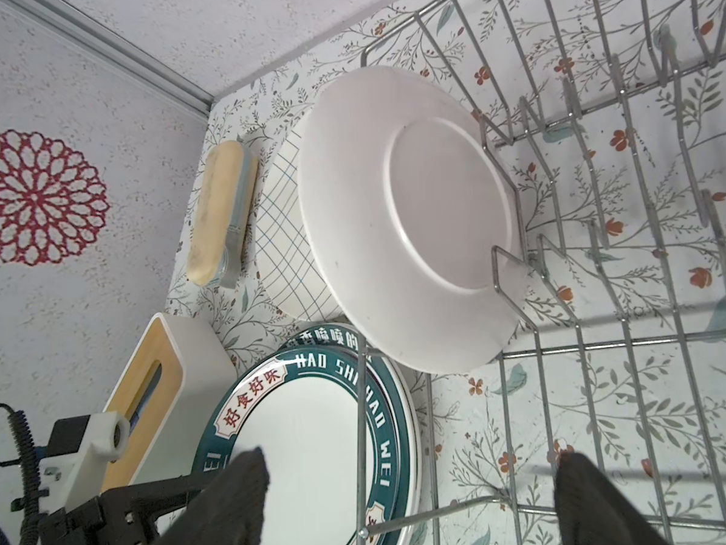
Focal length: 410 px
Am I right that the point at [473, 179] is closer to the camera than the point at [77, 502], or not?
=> yes
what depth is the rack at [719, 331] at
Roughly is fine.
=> 0.20 m
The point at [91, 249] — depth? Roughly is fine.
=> 0.65 m
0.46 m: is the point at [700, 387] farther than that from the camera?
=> no
